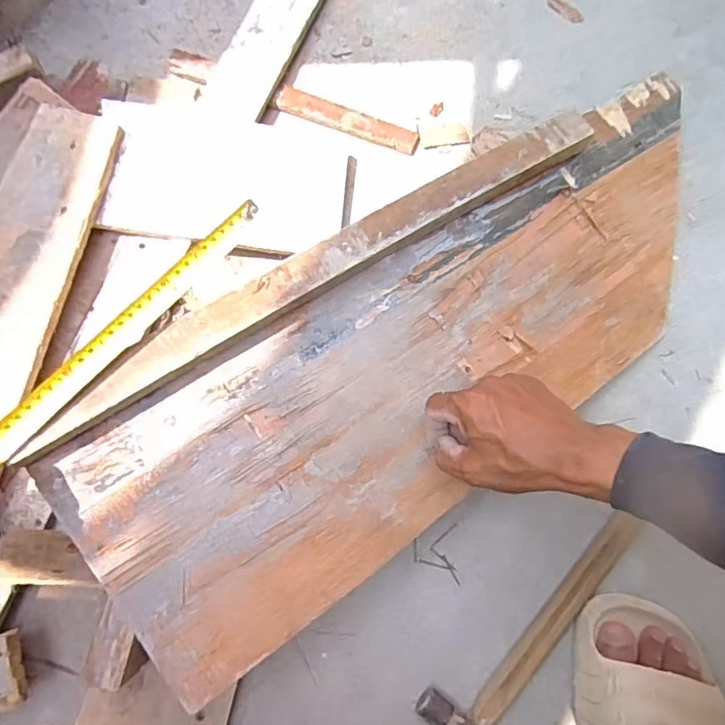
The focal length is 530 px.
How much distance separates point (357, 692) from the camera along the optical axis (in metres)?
0.515

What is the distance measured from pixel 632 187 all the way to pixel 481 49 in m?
0.270

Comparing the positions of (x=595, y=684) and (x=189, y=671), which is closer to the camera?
(x=189, y=671)

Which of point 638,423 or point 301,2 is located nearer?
point 638,423

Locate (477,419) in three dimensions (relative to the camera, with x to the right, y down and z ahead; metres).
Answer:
(0.087, 0.043, 0.403)

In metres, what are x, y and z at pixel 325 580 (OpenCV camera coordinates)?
(-0.032, 0.185, 0.451)

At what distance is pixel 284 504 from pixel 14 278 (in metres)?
0.356

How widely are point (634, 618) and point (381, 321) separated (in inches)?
14.54

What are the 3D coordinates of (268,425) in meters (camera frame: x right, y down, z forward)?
(-0.082, 0.055, 0.467)

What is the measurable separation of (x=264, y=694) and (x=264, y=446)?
252mm

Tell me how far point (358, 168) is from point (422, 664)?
1.802 feet

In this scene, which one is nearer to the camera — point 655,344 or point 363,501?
point 363,501

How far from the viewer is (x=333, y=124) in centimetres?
65.5

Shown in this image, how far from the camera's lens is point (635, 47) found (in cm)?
69.0

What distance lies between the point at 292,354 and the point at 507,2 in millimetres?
585

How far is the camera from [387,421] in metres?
0.490

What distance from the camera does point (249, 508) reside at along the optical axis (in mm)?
450

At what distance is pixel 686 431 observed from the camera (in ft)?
1.845

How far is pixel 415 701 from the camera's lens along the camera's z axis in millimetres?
509

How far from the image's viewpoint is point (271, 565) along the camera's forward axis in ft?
1.464

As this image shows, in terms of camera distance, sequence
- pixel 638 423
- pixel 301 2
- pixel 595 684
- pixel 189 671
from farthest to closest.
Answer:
pixel 301 2, pixel 638 423, pixel 595 684, pixel 189 671

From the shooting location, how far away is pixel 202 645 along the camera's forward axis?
421 mm

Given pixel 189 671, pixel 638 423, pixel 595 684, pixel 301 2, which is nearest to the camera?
pixel 189 671
